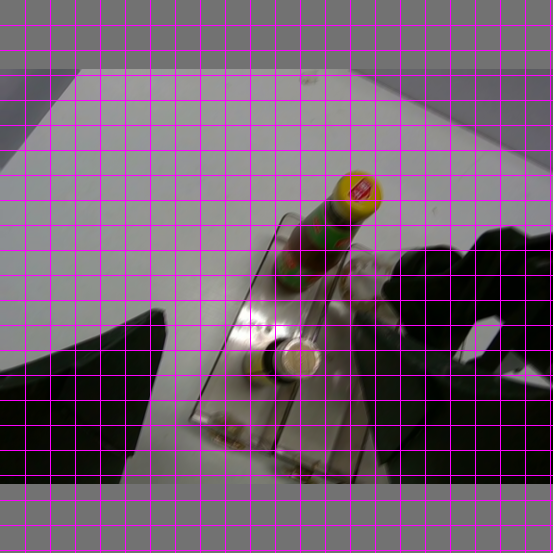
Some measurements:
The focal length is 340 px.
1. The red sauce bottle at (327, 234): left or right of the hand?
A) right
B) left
A
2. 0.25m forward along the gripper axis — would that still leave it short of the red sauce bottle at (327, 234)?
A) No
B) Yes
A
